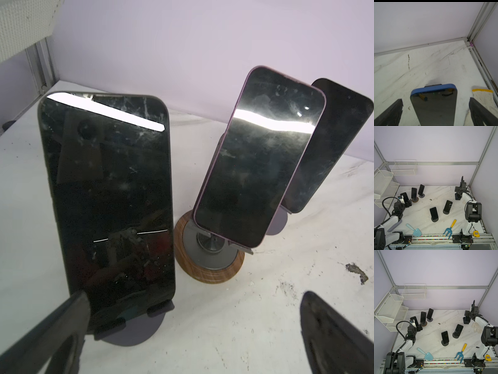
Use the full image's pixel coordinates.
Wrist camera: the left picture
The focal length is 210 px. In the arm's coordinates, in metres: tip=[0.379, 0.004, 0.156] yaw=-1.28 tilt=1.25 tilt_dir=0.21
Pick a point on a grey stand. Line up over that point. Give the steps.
Grey stand: at (129, 335)
Going straight down, the gripper lands at: (159, 356)
Offset right in the image ≈ -0.029 m
Offset up in the image ≈ 0.014 m
Image right, in the arm's axes = (cos(yaw), sin(yaw)) = (cos(-1.28), sin(-1.28)) = (0.287, -0.958)
Image up, in the arm's axes = (-sin(yaw), cos(yaw)) = (0.958, 0.287)
Move = offset right × image right + offset up × image up = -0.029 × (0.287, -0.958) + 0.014 × (0.958, 0.287) = (0.005, 0.032) m
Target = tip + move = (0.379, 0.004) + (0.005, 0.032) = (0.384, 0.036) m
Length of the move = √(0.005² + 0.032²) = 0.032 m
Lined up before the move (within 0.02 m)? 0.032 ≥ 0.02, so no
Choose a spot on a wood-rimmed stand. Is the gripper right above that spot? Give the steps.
Wood-rimmed stand: at (208, 263)
Going straight down, the gripper lands at: (159, 356)
Offset right in the image ≈ 0.046 m
Offset up in the image ≈ 0.079 m
Image right, in the arm's axes = (cos(yaw), sin(yaw)) = (cos(-1.28), sin(-1.28)) = (0.287, -0.958)
Image up, in the arm's axes = (-sin(yaw), cos(yaw)) = (0.958, 0.287)
Move = offset right × image right + offset up × image up = 0.046 × (0.287, -0.958) + 0.079 × (0.958, 0.287) = (0.089, -0.021) m
Target = tip + move = (0.379, 0.004) + (0.089, -0.021) = (0.468, -0.017) m
Length of the move = √(0.089² + (-0.021)²) = 0.091 m
Lined up (within 0.02 m)? 0.091 ≥ 0.02, so no
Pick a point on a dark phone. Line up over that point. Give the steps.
Dark phone: at (110, 200)
Going straight down, the gripper lands at: (159, 356)
Offset right in the image ≈ -0.052 m
Offset up in the image ≈ 0.056 m
Image right, in the arm's axes = (cos(yaw), sin(yaw)) = (cos(-1.28), sin(-1.28)) = (0.287, -0.958)
Image up, in the arm's axes = (-sin(yaw), cos(yaw)) = (0.958, 0.287)
Move = offset right × image right + offset up × image up = -0.052 × (0.287, -0.958) + 0.056 × (0.958, 0.287) = (0.039, 0.066) m
Target = tip + move = (0.379, 0.004) + (0.039, 0.066) = (0.418, 0.070) m
Length of the move = √(0.039² + 0.066²) = 0.077 m
Lined up before the move (within 0.02 m)? 0.077 ≥ 0.02, so no
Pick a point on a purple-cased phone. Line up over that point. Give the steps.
Purple-cased phone: at (255, 162)
Going straight down, the gripper lands at: (159, 356)
Offset right in the image ≈ 0.059 m
Offset up in the image ≈ 0.117 m
Image right, in the arm's axes = (cos(yaw), sin(yaw)) = (cos(-1.28), sin(-1.28)) = (0.287, -0.958)
Image up, in the arm's axes = (-sin(yaw), cos(yaw)) = (0.958, 0.287)
Move = offset right × image right + offset up × image up = 0.059 × (0.287, -0.958) + 0.117 × (0.958, 0.287) = (0.129, -0.023) m
Target = tip + move = (0.379, 0.004) + (0.129, -0.023) = (0.508, -0.019) m
Length of the move = √(0.129² + (-0.023)²) = 0.131 m
Lined up before the move (within 0.02 m)? 0.131 ≥ 0.02, so no
